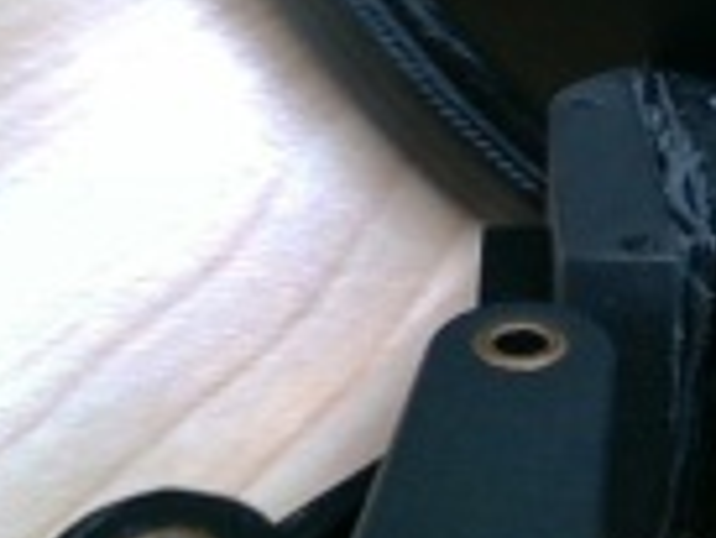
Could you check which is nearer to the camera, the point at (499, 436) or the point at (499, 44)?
The point at (499, 436).
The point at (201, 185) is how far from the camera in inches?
4.8 inches.
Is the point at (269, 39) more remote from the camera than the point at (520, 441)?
Yes.
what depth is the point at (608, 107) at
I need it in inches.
3.6 inches.
